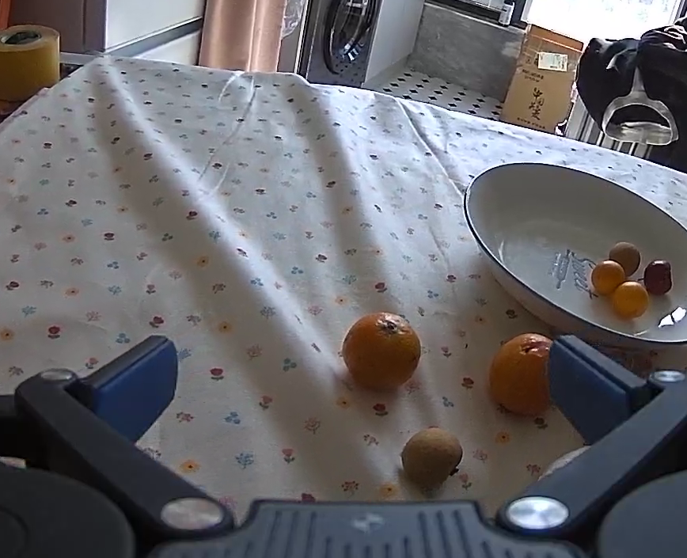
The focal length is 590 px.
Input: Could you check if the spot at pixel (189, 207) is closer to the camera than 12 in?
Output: no
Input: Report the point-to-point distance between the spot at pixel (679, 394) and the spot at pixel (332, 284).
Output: 11 in
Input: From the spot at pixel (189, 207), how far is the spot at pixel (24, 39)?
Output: 12 in
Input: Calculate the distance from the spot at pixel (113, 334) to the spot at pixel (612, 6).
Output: 118 in
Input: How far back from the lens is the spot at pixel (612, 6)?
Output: 99 in
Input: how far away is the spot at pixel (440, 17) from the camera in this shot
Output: 109 in
